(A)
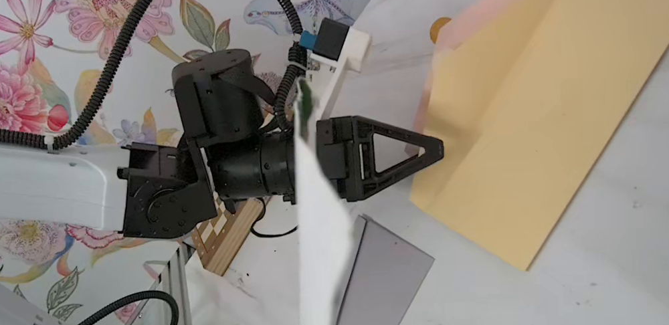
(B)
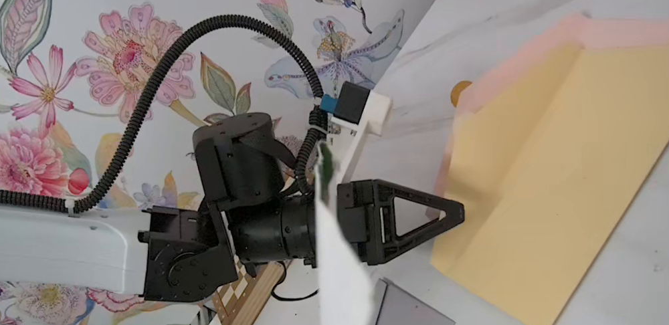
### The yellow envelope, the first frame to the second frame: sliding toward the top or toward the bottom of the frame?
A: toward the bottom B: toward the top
A

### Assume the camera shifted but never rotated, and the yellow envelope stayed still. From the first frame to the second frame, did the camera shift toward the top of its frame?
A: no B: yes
B

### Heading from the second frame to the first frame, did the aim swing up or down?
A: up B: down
B

